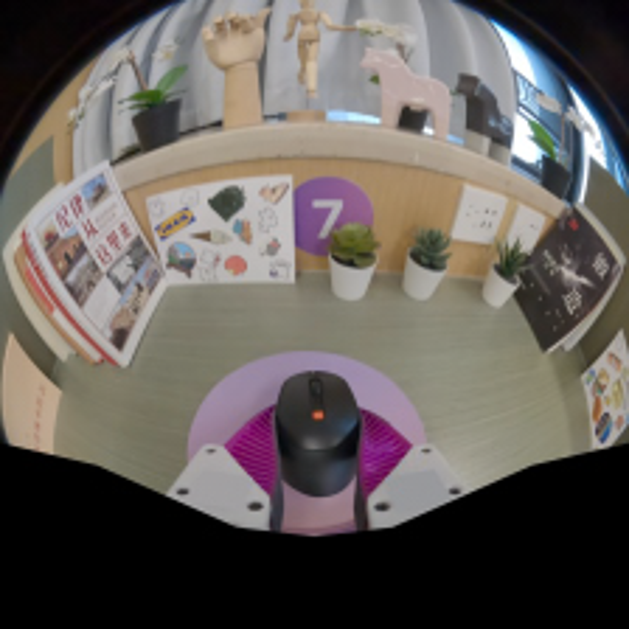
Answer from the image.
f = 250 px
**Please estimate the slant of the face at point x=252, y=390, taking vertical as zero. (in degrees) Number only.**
89

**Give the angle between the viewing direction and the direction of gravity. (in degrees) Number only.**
41

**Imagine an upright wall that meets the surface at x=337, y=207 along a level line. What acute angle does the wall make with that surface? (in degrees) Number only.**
3

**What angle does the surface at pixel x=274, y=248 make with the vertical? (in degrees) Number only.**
10

